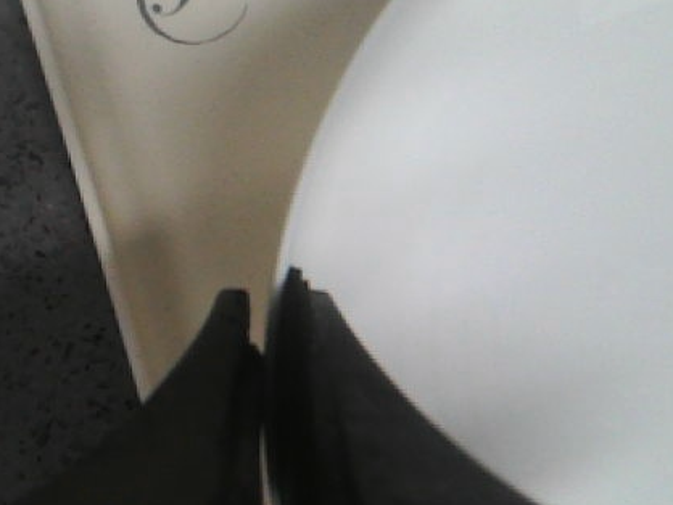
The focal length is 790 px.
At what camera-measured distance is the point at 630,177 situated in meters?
0.185

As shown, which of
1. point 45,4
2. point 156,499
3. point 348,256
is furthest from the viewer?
point 45,4

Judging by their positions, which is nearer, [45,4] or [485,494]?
[485,494]

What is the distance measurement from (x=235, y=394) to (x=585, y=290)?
11.6cm

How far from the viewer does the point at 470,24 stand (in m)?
0.162

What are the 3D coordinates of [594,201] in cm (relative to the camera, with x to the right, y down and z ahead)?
(5.8, -1.2, 18.3)

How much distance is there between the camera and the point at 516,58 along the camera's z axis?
6.62 inches

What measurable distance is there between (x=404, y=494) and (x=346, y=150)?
0.307 feet

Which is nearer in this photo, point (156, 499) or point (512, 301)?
point (156, 499)

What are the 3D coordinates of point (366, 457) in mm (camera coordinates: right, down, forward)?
(3, 19, 77)

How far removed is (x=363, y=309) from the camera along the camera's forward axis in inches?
6.31

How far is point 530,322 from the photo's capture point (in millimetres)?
180

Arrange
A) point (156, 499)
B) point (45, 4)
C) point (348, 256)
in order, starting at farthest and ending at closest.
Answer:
point (45, 4) > point (348, 256) > point (156, 499)

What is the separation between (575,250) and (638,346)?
0.030 meters

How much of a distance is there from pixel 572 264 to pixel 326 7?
9.0 centimetres

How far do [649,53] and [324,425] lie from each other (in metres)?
0.137

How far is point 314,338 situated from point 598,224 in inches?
4.09

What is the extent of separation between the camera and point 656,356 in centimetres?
19.6

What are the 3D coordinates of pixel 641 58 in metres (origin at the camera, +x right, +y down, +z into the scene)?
(0.069, -0.044, 0.182)

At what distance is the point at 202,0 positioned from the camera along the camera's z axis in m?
0.195

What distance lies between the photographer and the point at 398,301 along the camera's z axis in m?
0.164

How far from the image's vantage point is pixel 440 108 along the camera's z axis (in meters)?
0.163

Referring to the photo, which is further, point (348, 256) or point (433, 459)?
point (348, 256)
